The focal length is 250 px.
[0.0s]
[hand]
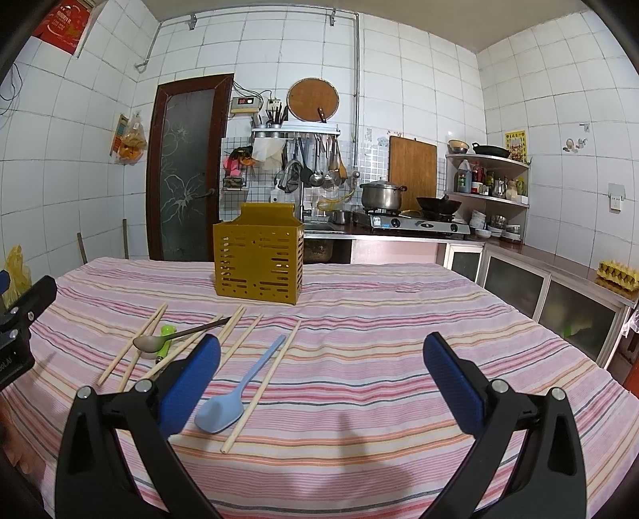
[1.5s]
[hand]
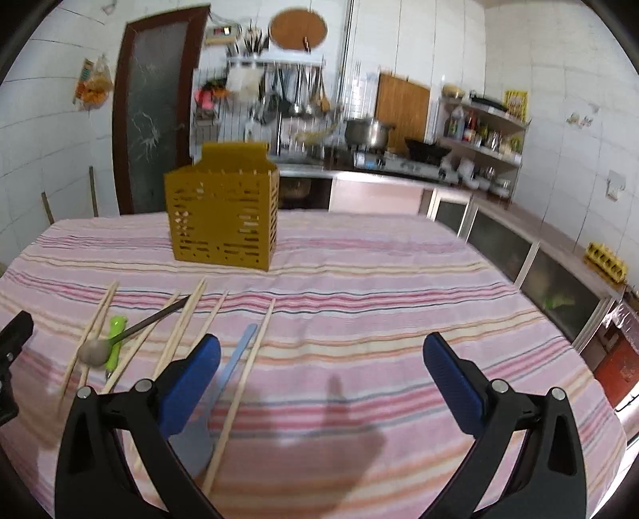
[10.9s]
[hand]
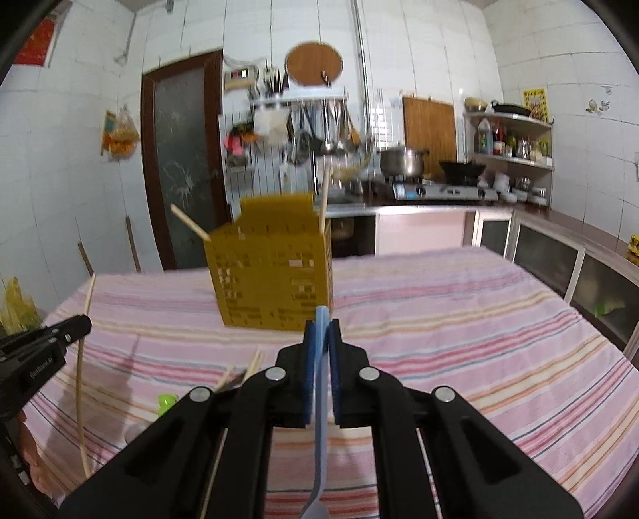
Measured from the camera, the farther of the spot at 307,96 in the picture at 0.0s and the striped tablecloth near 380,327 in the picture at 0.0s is the spot at 307,96 in the picture at 0.0s.
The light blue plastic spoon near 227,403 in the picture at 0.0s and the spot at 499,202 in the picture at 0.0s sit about 2088 mm from each other.
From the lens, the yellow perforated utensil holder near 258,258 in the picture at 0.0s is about 403 mm away.
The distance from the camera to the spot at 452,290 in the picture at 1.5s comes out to 322 mm.
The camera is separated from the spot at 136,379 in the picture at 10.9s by 214 mm.
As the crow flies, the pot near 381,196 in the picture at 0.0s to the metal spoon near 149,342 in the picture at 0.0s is 1336 mm.
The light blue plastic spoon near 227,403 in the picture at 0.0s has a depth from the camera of 184 mm.
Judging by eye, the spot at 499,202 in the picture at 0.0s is 1522 mm from the camera.
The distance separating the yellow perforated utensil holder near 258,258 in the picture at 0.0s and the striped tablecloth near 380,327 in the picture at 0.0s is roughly 222 mm.
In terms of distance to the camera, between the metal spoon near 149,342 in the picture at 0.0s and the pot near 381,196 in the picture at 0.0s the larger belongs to the pot.
